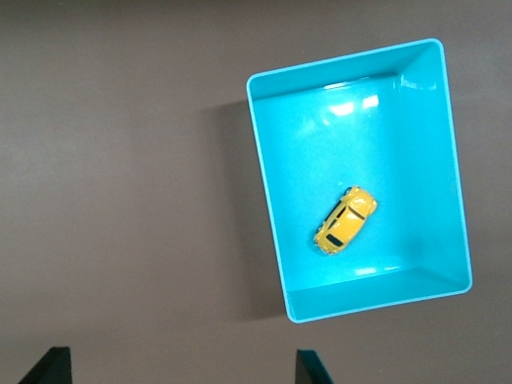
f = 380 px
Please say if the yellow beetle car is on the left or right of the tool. right
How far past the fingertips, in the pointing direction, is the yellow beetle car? 38.9 centimetres
